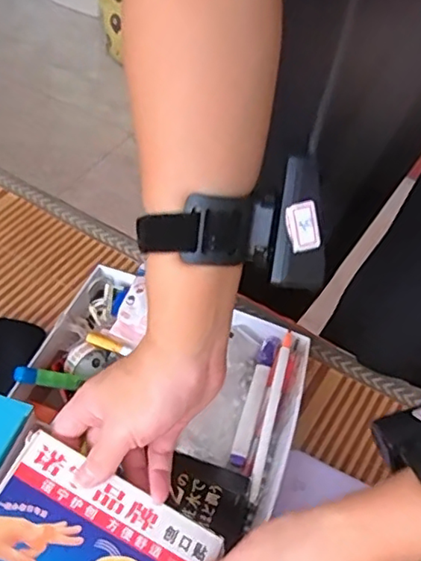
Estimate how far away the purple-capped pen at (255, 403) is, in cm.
47.7
